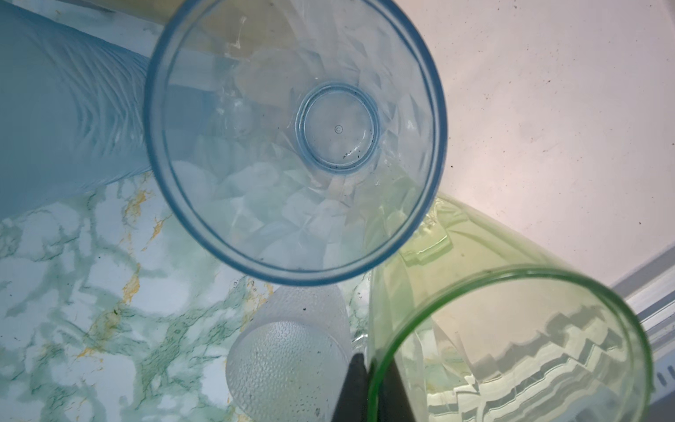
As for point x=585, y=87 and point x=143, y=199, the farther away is point x=143, y=199.
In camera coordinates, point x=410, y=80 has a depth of 81 mm.
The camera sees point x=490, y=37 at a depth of 190 mm.
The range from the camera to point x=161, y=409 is 303 mm.
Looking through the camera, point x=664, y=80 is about 184 mm away.
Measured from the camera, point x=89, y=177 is 141 mm away.
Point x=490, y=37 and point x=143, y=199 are 281 mm apart.
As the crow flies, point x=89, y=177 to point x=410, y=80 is 141 mm.
